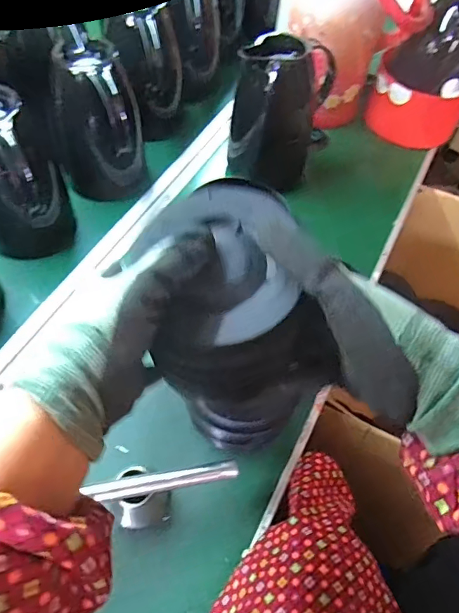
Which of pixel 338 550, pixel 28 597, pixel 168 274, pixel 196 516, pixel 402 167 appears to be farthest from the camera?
pixel 402 167

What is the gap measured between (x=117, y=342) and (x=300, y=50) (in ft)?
1.826

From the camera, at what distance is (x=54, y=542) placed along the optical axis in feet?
0.639

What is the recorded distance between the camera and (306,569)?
15.11 inches

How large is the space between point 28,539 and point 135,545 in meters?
0.317

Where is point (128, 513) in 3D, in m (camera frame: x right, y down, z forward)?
(-0.103, 0.210, 0.473)

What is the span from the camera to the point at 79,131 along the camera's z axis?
651mm

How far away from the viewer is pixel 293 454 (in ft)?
1.738

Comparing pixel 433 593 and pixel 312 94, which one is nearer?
pixel 312 94

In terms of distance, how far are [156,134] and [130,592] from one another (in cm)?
67.2

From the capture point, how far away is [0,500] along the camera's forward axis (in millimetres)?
190

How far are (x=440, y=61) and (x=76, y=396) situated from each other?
84.0cm

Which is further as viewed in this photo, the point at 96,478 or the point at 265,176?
the point at 265,176

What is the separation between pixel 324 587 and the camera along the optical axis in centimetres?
37.2

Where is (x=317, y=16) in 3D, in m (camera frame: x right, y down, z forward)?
(0.136, -0.448, 0.719)

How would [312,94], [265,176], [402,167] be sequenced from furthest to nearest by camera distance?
[402,167] → [265,176] → [312,94]

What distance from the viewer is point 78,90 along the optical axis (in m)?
0.609

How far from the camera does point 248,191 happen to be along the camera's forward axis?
305 mm

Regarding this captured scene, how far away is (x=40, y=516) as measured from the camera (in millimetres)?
194

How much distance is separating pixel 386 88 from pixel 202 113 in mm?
331

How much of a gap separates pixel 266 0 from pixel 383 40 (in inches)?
13.88

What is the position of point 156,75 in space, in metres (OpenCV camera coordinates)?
(-0.107, -0.340, 0.686)
